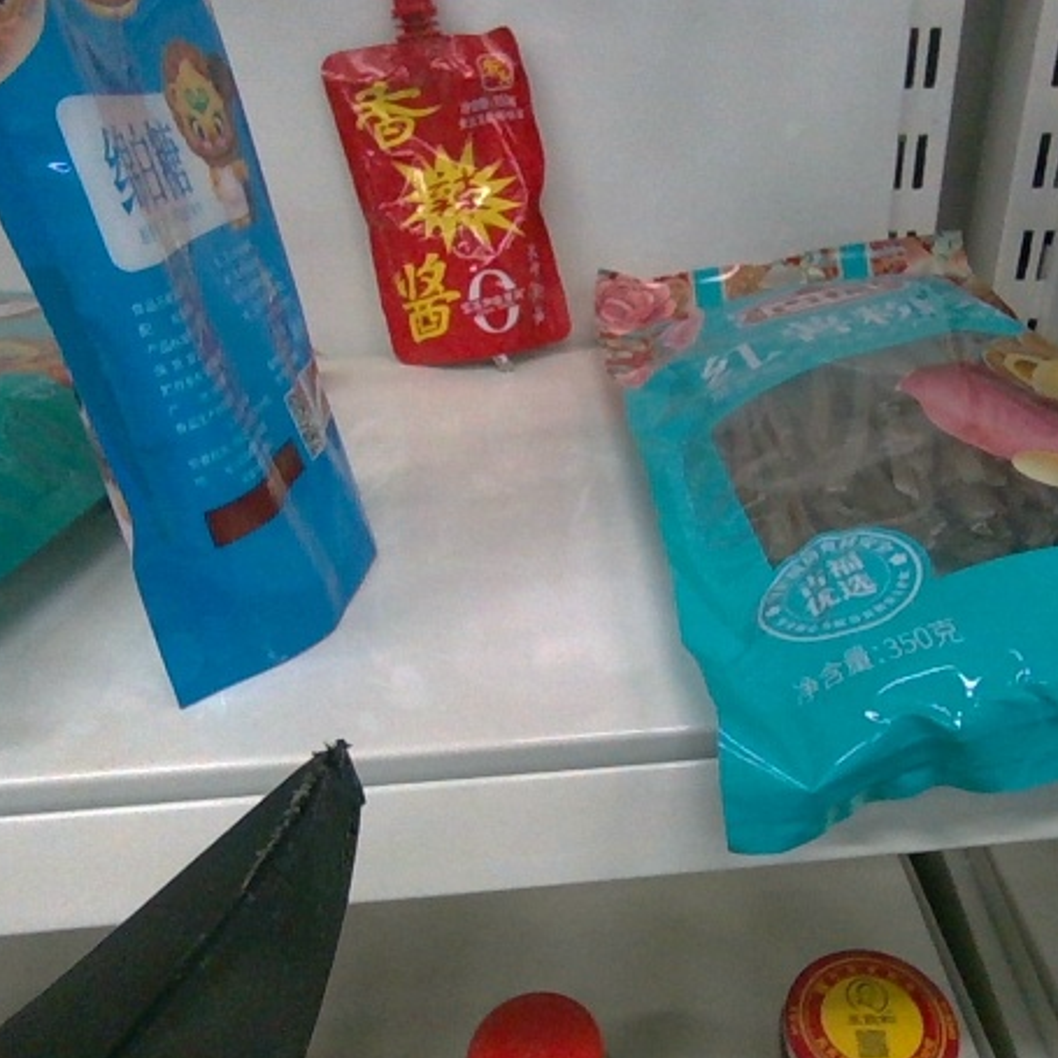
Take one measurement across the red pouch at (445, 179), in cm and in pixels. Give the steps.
Actual size ≈ 9.2 cm
Endpoints: (362, 201), (542, 154)
Size in pixels = sqrt((542 - 362)^2 + (201 - 154)^2) = 186 px
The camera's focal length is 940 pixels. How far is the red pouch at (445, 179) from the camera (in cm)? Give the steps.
Distance = focal length * actual size / size in pixels = 940 * 9.2 / 186 = 46.5 cm
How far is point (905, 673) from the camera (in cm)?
19.9
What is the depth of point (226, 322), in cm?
23.7
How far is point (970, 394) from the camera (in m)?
0.29
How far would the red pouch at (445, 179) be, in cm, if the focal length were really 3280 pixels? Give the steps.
Distance = focal length * actual size / size in pixels = 3280 * 9.2 / 186 = 162.2 cm
